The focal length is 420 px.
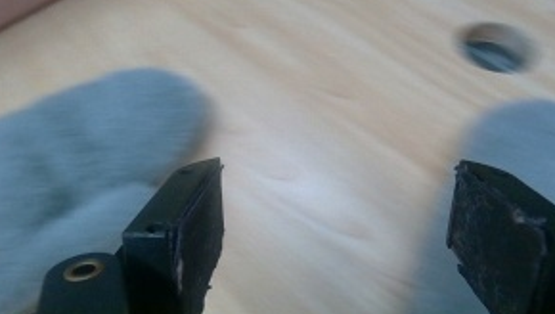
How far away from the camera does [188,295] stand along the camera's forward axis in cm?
7.7

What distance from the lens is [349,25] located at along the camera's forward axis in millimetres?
295

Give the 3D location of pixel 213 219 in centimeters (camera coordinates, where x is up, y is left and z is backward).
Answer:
(-1.4, 1.5, -9.5)

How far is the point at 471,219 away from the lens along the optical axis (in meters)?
0.090

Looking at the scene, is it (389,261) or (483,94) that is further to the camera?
(483,94)

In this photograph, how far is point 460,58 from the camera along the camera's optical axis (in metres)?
0.272

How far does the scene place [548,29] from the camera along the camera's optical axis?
28.2cm

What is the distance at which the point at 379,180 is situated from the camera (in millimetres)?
223

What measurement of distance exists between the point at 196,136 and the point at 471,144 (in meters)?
0.144

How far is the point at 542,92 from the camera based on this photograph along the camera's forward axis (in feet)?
0.822

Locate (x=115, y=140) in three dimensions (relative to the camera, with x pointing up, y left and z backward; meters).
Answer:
(0.008, 0.083, -0.219)

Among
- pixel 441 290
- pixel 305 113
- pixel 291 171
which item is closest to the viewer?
pixel 441 290

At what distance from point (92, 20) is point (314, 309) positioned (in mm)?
261

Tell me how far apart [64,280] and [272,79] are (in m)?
0.218

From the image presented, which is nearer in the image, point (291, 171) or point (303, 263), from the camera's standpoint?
point (303, 263)

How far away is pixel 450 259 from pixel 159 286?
0.540 ft

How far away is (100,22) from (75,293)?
0.963 ft

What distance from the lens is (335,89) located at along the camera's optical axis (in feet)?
0.860

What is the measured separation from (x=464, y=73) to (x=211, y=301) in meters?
0.206

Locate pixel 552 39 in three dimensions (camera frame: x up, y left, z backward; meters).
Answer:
(0.080, -0.187, -0.276)

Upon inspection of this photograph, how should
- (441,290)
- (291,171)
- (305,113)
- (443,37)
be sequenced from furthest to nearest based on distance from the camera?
(443,37) > (305,113) > (291,171) > (441,290)

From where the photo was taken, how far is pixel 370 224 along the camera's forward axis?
0.686 ft

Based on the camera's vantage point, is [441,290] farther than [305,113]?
No
